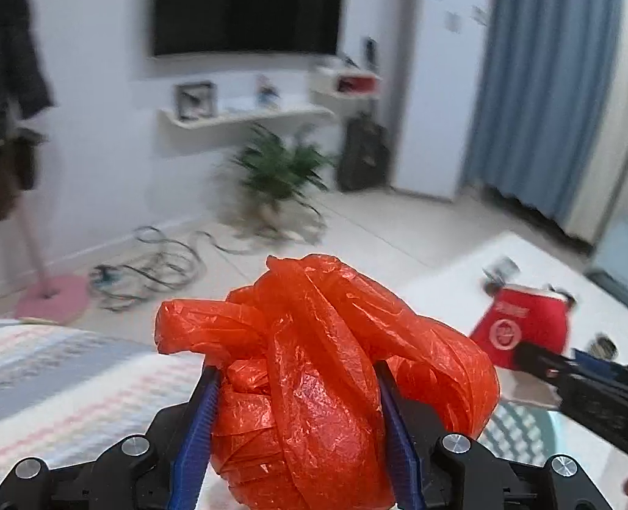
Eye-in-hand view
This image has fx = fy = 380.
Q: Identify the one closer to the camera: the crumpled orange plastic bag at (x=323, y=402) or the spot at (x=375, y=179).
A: the crumpled orange plastic bag at (x=323, y=402)
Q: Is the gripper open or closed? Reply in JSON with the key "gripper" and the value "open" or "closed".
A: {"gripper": "open"}
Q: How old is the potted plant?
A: Can't tell from the photo.
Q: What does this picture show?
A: A robot gripper is at a crumpled orange-red plastic bag in a home room with a potted plant, a wall-mounted screen, a striped cloth and a white table.
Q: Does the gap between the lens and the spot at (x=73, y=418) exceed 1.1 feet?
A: no
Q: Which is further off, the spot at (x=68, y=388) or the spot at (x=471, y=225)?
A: the spot at (x=471, y=225)
